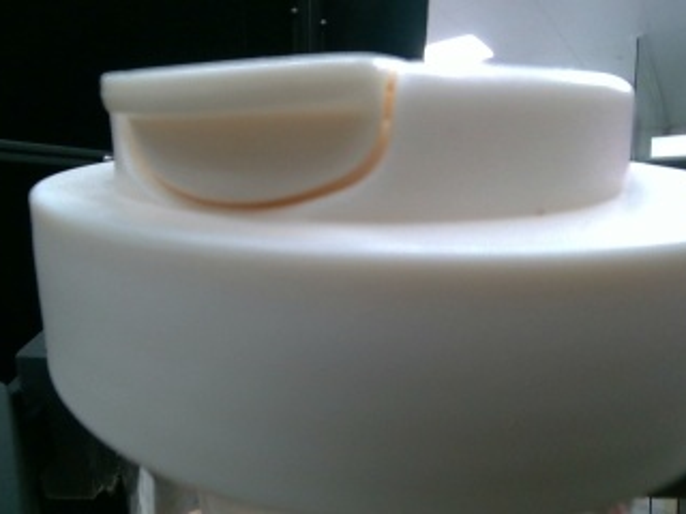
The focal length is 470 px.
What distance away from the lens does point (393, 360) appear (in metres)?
0.054

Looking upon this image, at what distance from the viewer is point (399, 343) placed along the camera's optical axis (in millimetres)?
53

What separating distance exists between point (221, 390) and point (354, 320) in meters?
0.019

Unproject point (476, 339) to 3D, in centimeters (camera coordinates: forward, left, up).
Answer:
(5.4, -1.5, -0.9)

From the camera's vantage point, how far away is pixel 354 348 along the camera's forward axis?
5.4cm

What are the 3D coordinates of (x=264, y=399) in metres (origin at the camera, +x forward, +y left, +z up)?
(0.056, 0.010, -0.017)

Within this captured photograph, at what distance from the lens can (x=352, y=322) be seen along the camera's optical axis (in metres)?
0.053

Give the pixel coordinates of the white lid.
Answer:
[371,290]

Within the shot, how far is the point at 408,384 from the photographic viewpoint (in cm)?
5.4

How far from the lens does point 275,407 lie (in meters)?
0.056

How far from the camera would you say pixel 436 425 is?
55 mm

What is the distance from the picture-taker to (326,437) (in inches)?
2.19
